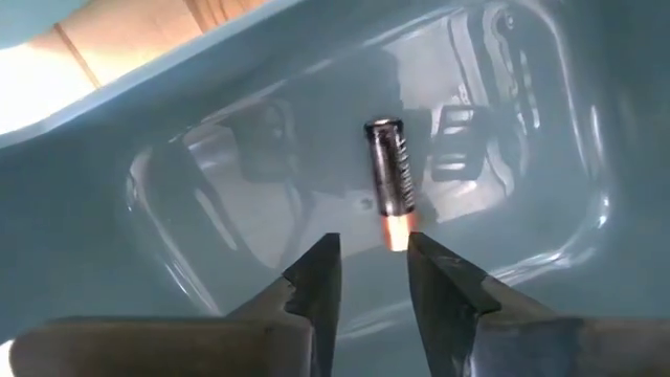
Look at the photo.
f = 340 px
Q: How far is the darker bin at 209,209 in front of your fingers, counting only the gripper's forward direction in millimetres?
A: 34 millimetres
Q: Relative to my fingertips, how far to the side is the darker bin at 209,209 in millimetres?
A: 64 millimetres left
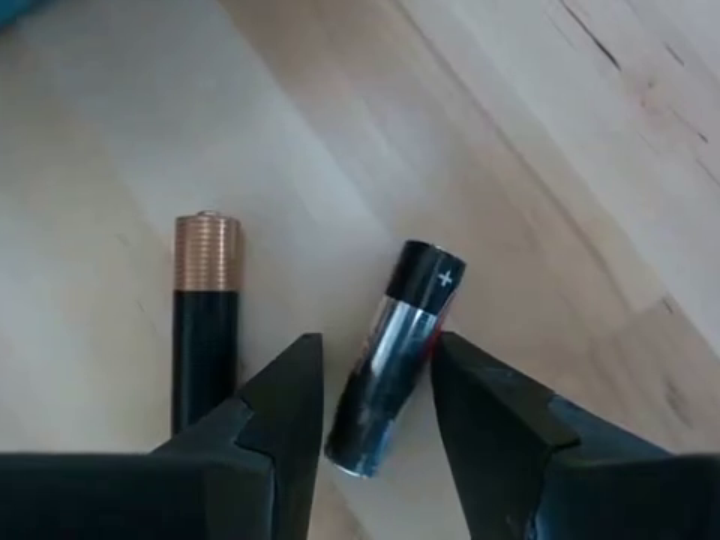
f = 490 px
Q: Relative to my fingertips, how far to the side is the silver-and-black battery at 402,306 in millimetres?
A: 5 millimetres right
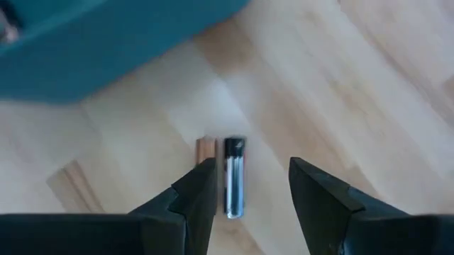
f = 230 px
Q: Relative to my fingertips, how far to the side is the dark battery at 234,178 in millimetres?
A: 7 millimetres left
